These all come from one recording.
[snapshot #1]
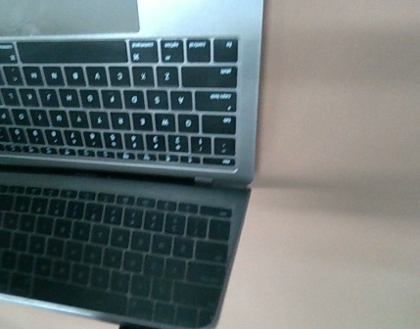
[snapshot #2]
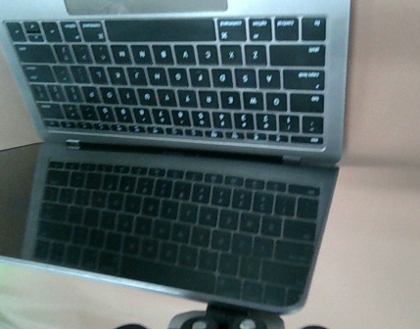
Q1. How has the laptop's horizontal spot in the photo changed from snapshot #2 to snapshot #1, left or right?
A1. Left.

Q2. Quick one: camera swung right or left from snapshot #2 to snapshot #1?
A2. Right.

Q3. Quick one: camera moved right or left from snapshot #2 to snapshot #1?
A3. Right.

